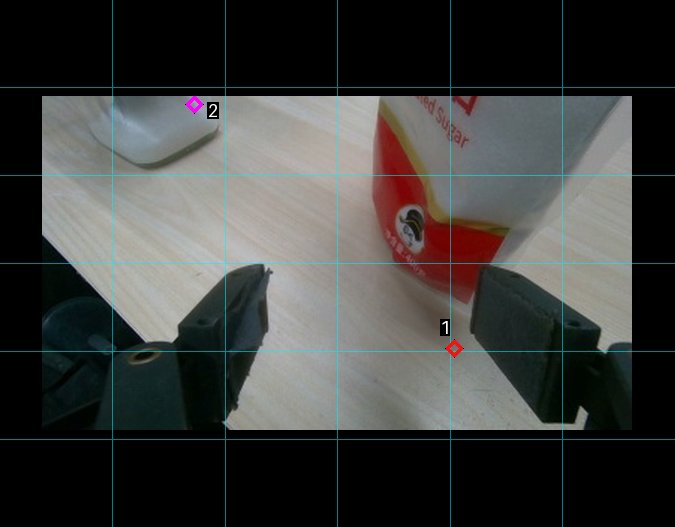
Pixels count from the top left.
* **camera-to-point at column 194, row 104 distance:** 23 cm
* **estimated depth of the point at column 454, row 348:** 15 cm
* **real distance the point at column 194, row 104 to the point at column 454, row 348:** 23 cm
